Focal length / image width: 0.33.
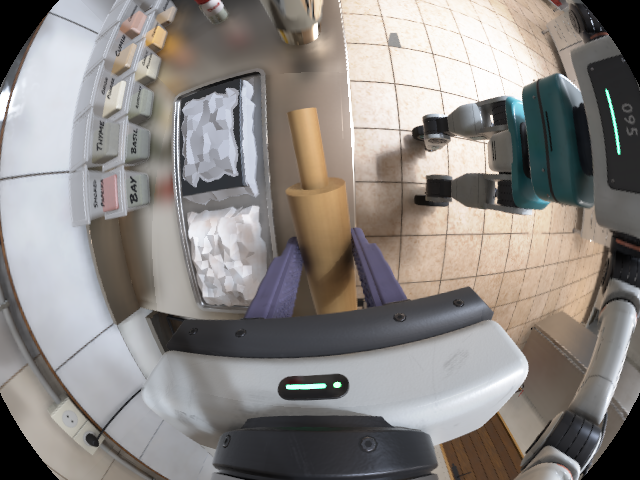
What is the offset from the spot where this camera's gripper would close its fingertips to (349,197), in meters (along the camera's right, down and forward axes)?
(0.044, -0.076, 0.150)

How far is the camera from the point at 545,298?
1.336 meters

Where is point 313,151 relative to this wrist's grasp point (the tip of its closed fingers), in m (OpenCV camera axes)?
(-0.011, -0.066, -0.066)

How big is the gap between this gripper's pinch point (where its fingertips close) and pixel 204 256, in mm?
251

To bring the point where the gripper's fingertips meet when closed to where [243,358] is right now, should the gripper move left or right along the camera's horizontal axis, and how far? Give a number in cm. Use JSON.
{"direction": "left", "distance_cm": 3.2}

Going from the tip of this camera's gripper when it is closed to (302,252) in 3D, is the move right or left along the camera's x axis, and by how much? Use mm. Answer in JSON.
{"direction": "left", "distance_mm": 21}

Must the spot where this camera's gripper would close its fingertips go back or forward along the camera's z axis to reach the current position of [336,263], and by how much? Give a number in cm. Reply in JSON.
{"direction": "back", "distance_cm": 3.2}

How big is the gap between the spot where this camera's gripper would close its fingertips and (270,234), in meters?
0.183

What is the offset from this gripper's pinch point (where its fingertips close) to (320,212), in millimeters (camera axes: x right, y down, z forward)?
(-6, -23, -57)

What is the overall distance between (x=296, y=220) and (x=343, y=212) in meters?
0.036

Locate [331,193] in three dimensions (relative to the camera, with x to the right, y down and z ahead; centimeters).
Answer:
(0.8, -3.3, 14.7)

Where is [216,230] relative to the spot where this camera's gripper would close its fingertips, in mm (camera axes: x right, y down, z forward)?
(-185, -20, 133)

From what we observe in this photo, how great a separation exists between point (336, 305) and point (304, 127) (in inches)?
6.24

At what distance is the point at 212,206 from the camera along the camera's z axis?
369mm

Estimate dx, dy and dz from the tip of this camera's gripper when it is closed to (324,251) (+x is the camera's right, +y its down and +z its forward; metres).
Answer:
(-0.003, 0.006, -0.040)

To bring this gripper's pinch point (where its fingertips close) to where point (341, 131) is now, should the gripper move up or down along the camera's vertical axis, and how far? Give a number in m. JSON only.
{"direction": "up", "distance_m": 0.189}

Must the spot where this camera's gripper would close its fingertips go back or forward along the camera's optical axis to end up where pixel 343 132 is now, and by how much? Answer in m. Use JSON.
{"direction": "forward", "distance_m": 0.124}

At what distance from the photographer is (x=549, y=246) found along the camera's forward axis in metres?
1.209

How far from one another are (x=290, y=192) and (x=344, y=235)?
0.178 feet

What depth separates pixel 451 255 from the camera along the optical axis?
1.279 metres
